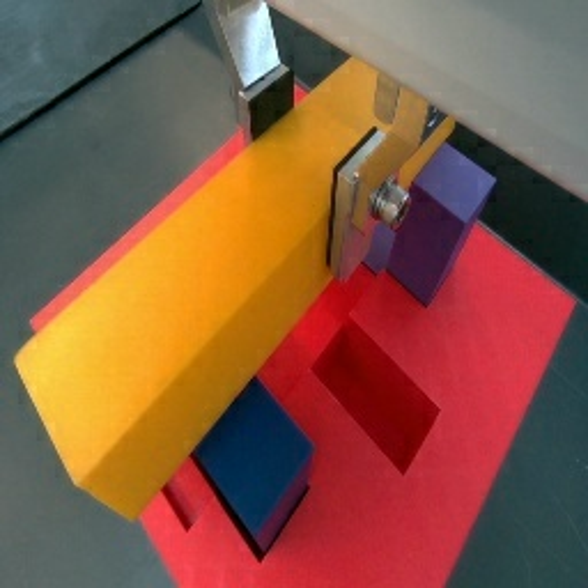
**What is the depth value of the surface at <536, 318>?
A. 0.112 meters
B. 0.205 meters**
B.

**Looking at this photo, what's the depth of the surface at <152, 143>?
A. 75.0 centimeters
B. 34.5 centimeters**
B.

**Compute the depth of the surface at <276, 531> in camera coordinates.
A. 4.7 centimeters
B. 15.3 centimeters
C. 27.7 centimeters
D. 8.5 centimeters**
B.

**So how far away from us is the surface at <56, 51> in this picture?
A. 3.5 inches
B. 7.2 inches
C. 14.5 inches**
C.

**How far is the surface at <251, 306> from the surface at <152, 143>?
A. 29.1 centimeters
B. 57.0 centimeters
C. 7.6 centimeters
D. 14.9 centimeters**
A.

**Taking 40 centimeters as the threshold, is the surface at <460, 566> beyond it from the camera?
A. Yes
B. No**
B.

